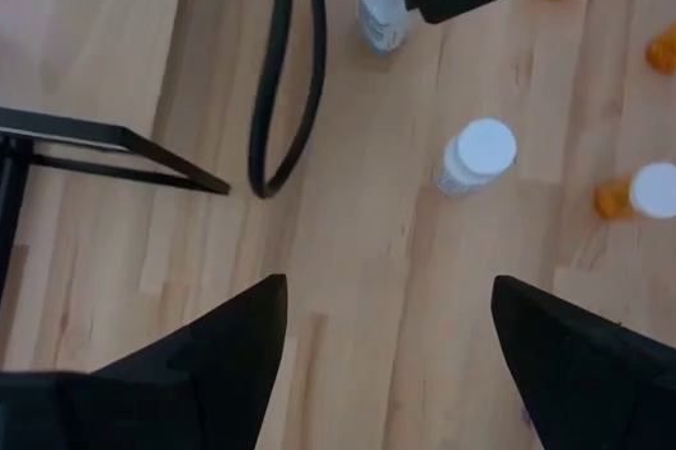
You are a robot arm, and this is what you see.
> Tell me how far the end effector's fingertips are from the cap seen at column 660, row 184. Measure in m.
roughly 0.327 meters
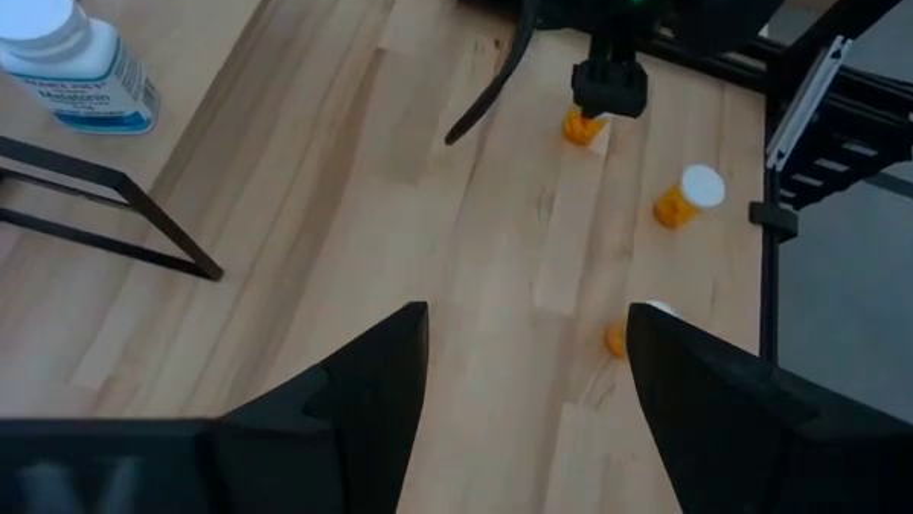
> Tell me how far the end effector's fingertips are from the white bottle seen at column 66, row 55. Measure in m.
roughly 0.286 meters
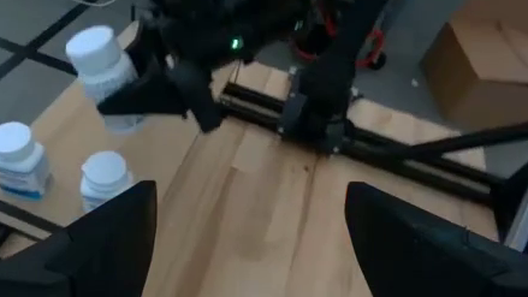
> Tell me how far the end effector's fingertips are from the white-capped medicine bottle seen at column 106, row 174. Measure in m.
roughly 0.278 meters
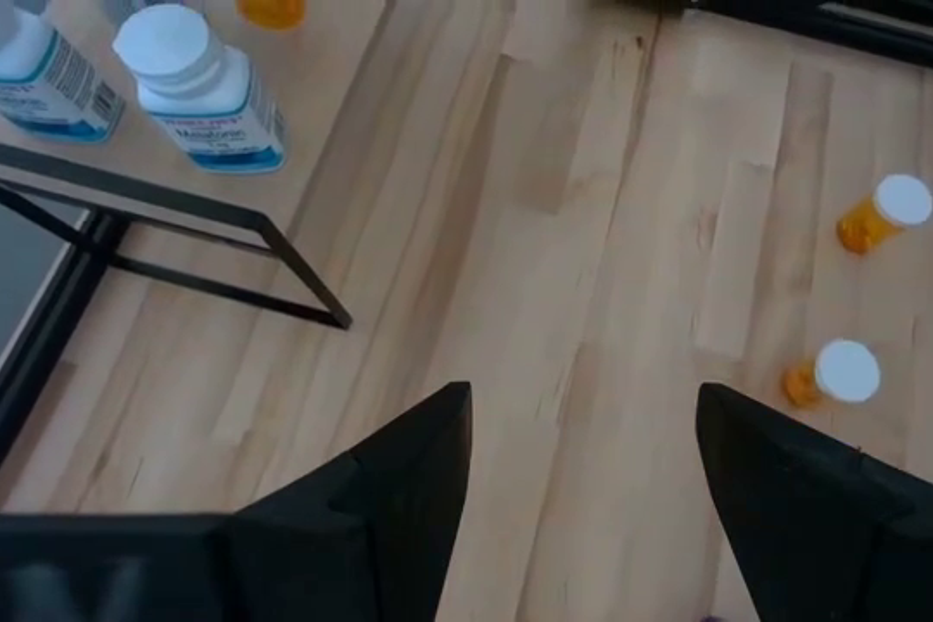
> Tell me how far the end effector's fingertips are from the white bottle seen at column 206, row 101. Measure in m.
roughly 0.257 meters
